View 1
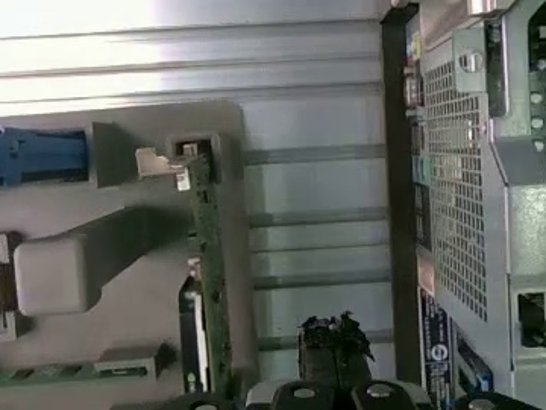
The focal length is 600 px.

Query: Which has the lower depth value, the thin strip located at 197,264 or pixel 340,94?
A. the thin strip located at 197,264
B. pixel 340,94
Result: A
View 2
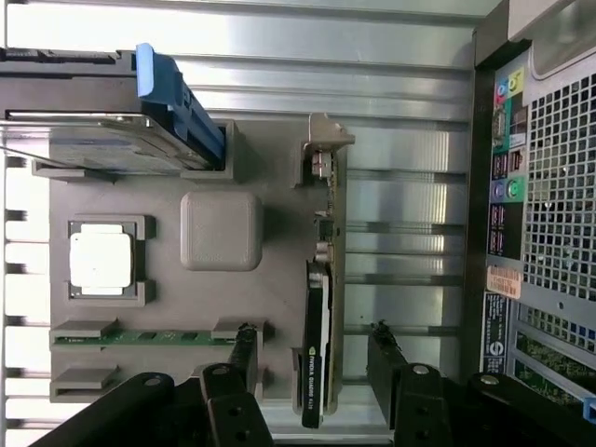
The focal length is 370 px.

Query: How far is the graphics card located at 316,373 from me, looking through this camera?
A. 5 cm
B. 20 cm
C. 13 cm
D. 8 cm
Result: B
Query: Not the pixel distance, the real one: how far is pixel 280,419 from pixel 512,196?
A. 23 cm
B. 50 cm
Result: A
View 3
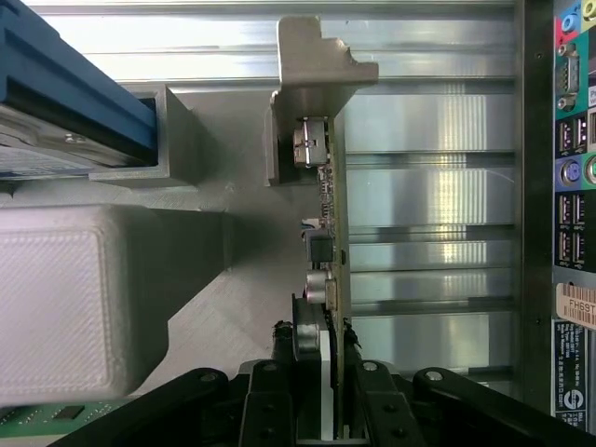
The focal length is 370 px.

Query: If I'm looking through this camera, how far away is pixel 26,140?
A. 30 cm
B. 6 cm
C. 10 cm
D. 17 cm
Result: C
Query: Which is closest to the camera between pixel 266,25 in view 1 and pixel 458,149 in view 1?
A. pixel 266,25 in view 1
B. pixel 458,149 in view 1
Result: B
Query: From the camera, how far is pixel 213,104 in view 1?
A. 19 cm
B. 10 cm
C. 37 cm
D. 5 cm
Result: C
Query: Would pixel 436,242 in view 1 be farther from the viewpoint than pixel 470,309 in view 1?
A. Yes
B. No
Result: A
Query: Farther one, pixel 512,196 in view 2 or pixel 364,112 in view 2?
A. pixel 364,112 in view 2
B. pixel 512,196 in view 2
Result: A
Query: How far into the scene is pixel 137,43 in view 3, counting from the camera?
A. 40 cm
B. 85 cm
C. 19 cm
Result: C
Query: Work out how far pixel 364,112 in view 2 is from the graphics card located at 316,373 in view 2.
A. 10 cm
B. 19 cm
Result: B
